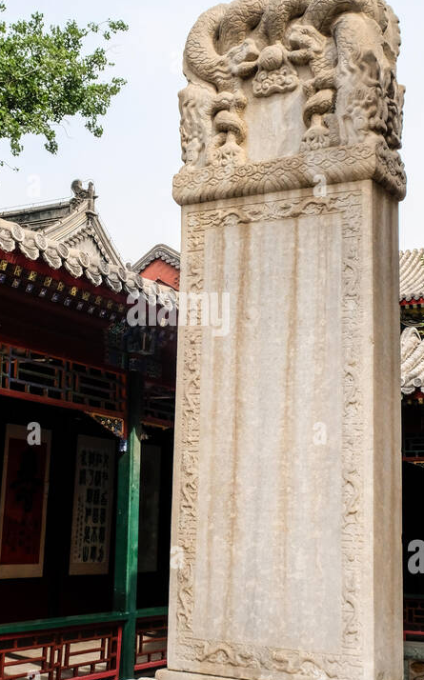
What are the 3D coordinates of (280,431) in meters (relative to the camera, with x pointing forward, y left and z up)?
(3.80, -0.30, -0.40)

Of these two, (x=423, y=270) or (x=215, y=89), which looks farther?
(x=423, y=270)

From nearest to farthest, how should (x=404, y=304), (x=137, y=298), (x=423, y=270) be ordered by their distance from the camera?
(x=137, y=298) < (x=404, y=304) < (x=423, y=270)

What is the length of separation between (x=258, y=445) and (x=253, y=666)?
36.7 inches

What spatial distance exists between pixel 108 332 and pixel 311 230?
3.12 m

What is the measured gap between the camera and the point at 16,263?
4937 millimetres

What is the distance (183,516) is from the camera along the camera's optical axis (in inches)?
157

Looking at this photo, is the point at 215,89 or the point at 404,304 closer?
the point at 215,89

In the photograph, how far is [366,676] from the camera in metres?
3.41

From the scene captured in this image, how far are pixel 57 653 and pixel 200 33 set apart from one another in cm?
423

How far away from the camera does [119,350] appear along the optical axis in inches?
270

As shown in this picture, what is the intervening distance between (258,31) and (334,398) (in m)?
1.87

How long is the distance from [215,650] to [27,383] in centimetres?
270

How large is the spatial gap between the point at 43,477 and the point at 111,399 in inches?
76.6

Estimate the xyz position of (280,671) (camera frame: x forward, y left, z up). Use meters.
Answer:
(3.60, -0.28, -1.38)

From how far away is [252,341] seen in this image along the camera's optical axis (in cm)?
397

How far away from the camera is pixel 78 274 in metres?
5.36

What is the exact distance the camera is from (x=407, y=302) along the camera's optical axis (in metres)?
14.8

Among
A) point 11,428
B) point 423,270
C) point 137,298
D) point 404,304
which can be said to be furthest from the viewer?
point 423,270

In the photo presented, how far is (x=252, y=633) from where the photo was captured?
3.69 metres

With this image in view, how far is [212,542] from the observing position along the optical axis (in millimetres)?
3869

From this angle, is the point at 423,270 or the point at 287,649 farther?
the point at 423,270

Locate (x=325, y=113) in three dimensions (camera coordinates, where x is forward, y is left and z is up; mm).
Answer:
(4009, -514, 1030)
